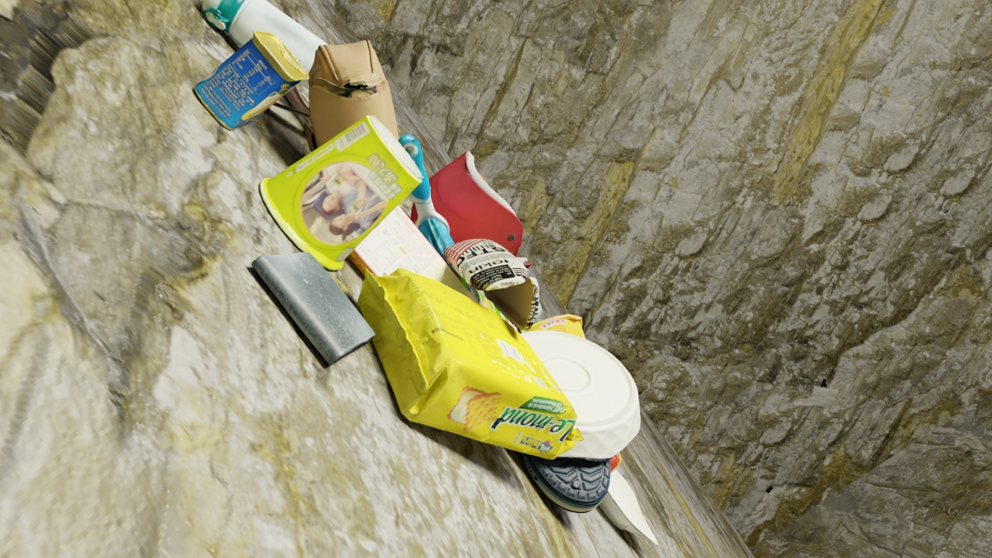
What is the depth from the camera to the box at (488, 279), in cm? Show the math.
Edge pixels: (450, 246), (535, 321)
Actual span parallel to the image plane ≈ 12.6 cm
Span in the image = sqrt((535 - 450)^2 + (321 - 246)^2) = 113 px
Focal length ≈ 710 px
Depth = focal length * actual span / span in the image = 710 * 12.6 / 113 = 79.2 cm
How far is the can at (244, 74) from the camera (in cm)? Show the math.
Edge pixels: (212, 116), (288, 49)
Actual span parallel to the image plane ≈ 10.0 cm
Span in the image = sqrt((288 - 212)^2 + (116 - 49)^2) = 101 px
Depth = focal length * actual span / span in the image = 710 * 10.0 / 101 = 70.3 cm
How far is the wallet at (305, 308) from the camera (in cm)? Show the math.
Edge pixels: (262, 255), (343, 357)
Actual span parallel to the image plane ≈ 10.6 cm
Span in the image = sqrt((343 - 262)^2 + (357 - 255)^2) = 130 px
Depth = focal length * actual span / span in the image = 710 * 10.6 / 130 = 57.9 cm
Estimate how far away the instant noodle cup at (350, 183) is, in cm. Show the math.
Edge pixels: (287, 236), (398, 141)
Actual span parallel to the image plane ≈ 14.0 cm
Span in the image = sqrt((398 - 287)^2 + (236 - 141)^2) = 146 px
Depth = focal length * actual span / span in the image = 710 * 14.0 / 146 = 68.1 cm
